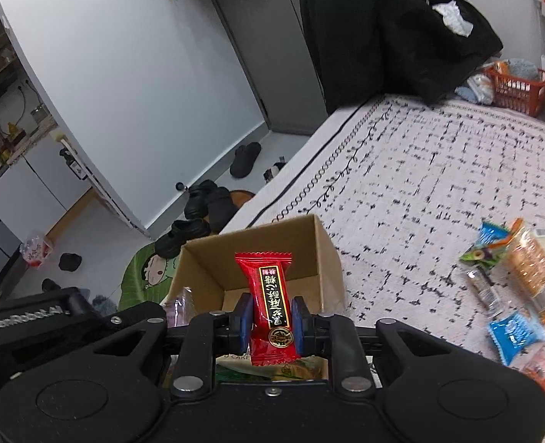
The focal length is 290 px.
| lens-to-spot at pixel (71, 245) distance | 158.5 centimetres |
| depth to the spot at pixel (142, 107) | 106.2 centimetres |
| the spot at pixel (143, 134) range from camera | 110.2 centimetres |
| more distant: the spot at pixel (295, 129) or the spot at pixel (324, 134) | The spot at pixel (295, 129) |
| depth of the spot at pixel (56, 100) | 78.2 centimetres |
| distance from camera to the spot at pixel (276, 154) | 140.4 centimetres |
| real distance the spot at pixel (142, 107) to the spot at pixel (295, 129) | 78.0 centimetres |
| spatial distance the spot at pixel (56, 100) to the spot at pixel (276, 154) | 104.8 centimetres |
